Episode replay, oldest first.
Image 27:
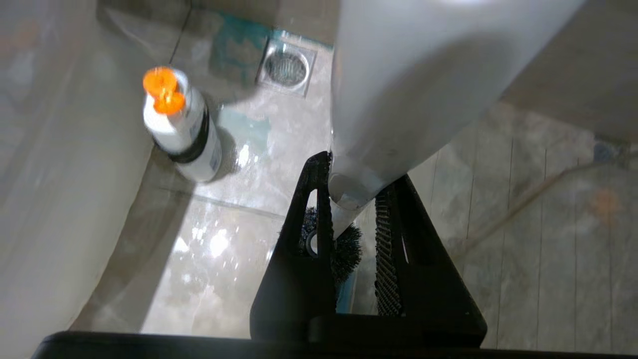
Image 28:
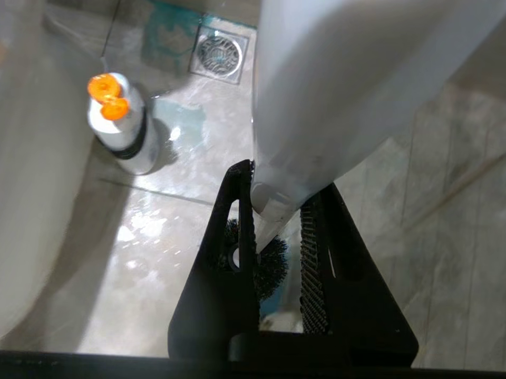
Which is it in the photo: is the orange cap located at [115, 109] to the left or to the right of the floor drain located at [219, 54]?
left
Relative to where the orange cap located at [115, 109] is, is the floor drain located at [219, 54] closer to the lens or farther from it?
farther
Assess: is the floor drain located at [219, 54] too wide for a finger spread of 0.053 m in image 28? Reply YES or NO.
YES
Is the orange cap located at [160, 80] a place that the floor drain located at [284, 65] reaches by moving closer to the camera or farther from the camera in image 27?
closer
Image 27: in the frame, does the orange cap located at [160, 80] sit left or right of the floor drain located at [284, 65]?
left
